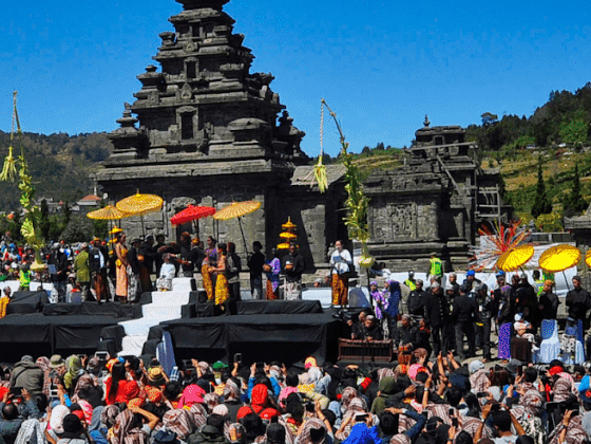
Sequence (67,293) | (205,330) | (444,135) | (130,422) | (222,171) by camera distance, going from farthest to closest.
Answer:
(444,135)
(222,171)
(67,293)
(205,330)
(130,422)

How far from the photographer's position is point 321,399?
13.7 metres

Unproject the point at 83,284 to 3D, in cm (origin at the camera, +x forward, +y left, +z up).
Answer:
(2612, 562, -166)

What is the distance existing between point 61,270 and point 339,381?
13.3 m

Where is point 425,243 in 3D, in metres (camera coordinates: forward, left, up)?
(40.20, -5.10, -0.87)

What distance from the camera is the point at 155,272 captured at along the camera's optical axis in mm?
30850

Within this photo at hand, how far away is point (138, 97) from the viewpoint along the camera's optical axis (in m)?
39.0

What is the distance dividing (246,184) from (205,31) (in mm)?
8071

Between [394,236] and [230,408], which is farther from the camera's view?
[394,236]

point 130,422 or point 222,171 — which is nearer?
point 130,422

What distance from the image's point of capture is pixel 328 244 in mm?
37602

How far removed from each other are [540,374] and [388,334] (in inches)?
307

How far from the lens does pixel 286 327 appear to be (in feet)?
70.9

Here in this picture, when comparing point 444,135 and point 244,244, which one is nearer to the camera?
point 244,244

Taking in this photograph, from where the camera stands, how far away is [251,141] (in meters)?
36.7

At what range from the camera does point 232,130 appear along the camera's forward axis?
36731 millimetres

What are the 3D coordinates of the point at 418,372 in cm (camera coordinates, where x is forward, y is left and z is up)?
(1646, -199, -245)

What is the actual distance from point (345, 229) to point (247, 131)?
565 centimetres

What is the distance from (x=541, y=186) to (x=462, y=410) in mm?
57249

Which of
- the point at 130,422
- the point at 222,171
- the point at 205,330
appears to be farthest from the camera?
the point at 222,171

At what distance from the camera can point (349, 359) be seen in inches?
820

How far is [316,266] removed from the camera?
37.5 meters

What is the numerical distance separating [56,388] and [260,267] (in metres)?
9.99
